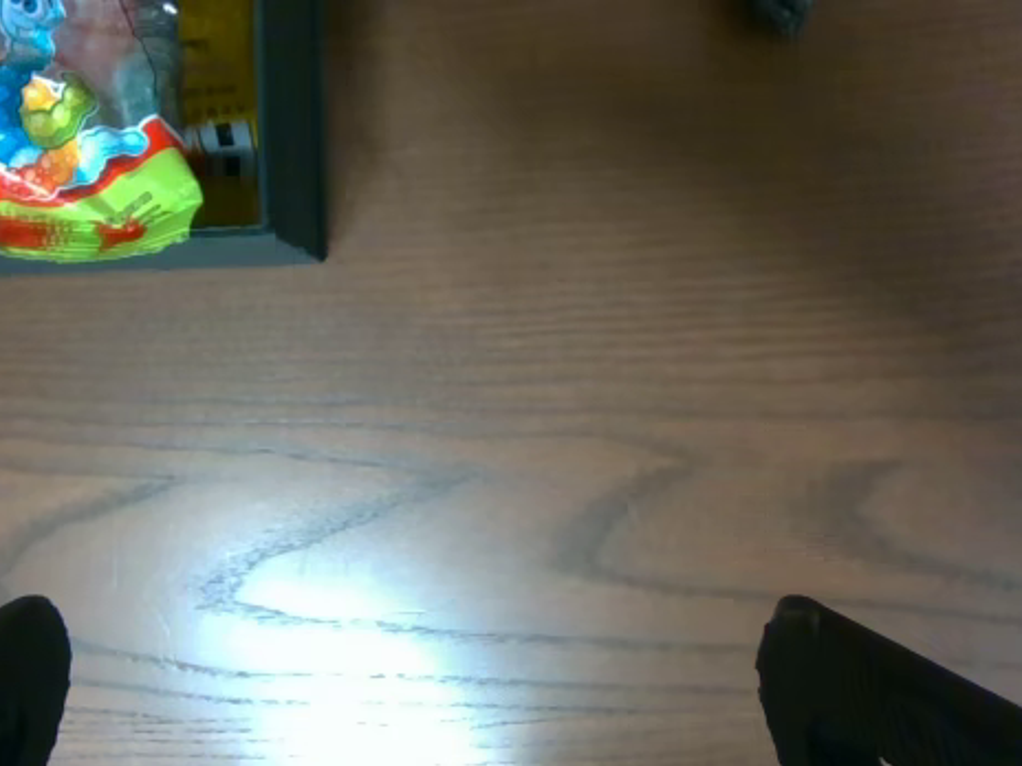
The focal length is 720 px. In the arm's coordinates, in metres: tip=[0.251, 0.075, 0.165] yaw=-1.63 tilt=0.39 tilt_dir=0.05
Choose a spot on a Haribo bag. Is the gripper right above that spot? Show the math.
Haribo bag: at (7, 150)
Going straight down, the gripper lands at: (432, 467)
Error right in the picture ≈ -0.106 m
Error up in the picture ≈ 0.092 m
Picture right, in the arm's axes = (cos(yaw), sin(yaw)) = (cos(-1.63), sin(-1.63)) = (-0.059, -0.998)
Picture up, in the arm's axes = (-sin(yaw), cos(yaw)) = (0.998, -0.059)
Move = error right × picture right + error up × picture up = -0.106 × (-0.059, -0.998) + 0.092 × (0.998, -0.059) = (0.098, 0.100) m
Target = tip + move = (0.251, 0.075) + (0.098, 0.100) = (0.349, 0.175) m
Length of the move = √(0.098² + 0.100²) = 0.140 m
Lined up (within 0.02 m)? 0.140 ≥ 0.02, so no
